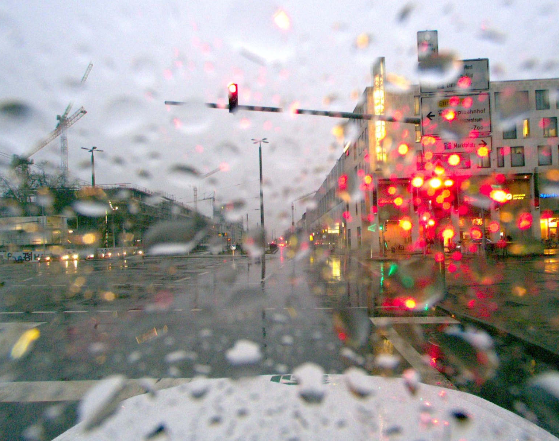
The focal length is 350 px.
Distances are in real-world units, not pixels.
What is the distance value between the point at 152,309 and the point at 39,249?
7339 centimetres

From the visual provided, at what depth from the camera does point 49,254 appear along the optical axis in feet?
217

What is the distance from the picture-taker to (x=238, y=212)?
131 ft

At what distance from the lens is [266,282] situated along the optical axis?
12.9 m

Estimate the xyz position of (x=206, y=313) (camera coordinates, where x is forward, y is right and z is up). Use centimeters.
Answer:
(759, -155, -198)

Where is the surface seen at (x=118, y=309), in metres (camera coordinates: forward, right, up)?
(8.01, -3.58, -1.98)

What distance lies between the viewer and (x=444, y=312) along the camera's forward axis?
281 inches

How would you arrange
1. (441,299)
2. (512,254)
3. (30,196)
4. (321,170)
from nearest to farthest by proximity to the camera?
(441,299) < (512,254) < (321,170) < (30,196)

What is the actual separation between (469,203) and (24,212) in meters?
90.0

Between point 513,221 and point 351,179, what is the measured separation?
23502mm

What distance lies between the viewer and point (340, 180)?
68764mm

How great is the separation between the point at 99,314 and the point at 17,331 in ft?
4.91

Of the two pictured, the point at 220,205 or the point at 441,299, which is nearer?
the point at 441,299

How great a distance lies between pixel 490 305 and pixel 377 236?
3787 centimetres

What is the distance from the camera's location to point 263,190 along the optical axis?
4642 cm

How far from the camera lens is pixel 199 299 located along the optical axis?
928 centimetres

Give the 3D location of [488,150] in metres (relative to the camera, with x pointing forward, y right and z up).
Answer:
(10.25, 6.16, 2.01)

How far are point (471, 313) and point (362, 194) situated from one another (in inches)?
1728

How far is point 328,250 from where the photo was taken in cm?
5650

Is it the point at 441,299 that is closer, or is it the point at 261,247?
the point at 441,299

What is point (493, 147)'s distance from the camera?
10286mm

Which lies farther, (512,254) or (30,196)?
(30,196)

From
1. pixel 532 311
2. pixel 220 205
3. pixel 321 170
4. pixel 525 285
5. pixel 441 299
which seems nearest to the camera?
pixel 532 311
